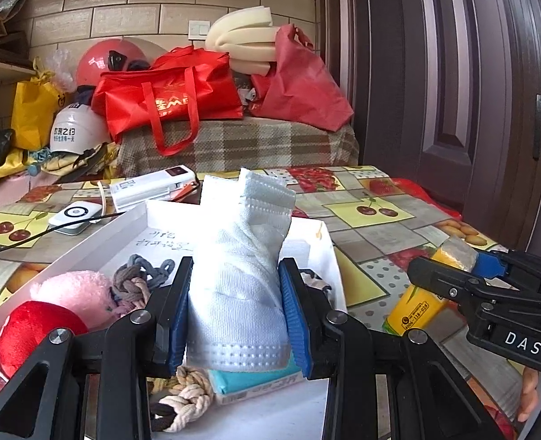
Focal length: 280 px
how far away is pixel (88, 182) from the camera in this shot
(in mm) Roughly 504 millimeters.
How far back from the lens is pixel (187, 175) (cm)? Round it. 45 centimeters, roughly.
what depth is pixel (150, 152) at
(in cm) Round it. 67 centimeters, roughly.
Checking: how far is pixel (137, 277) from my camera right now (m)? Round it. I'd say 0.18 meters.
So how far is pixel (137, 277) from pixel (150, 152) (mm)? ~578 millimeters
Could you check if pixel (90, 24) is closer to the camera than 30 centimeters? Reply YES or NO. NO
